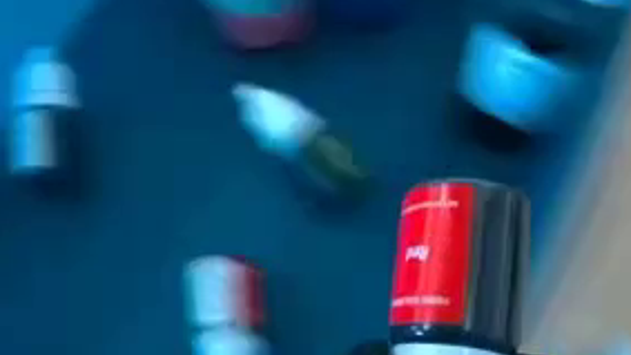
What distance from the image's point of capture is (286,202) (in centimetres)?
26.0

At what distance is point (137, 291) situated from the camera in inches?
9.72

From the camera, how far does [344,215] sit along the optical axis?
0.845ft

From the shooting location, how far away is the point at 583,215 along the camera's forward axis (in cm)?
25.8

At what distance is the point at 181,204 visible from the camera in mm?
260

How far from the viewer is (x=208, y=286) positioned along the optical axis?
24.0cm

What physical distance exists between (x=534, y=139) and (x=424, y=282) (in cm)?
18.8

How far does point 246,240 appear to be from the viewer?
0.833 feet

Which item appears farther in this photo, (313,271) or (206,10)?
(206,10)

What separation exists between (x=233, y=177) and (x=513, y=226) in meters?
0.177

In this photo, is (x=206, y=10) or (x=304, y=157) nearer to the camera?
(x=304, y=157)

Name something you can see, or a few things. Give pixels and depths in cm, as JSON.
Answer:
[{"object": "bin floor", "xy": [76, 291], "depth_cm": 24.7}, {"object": "red label", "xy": [453, 269], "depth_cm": 9.2}]

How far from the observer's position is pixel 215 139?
271mm

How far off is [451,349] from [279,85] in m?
0.203

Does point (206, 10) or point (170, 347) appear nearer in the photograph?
point (170, 347)

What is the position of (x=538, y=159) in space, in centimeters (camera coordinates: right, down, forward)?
(8.4, -0.7, 26.6)

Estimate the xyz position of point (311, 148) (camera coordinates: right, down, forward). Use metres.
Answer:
(-0.001, -0.010, 0.255)

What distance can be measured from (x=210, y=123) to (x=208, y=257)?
53mm
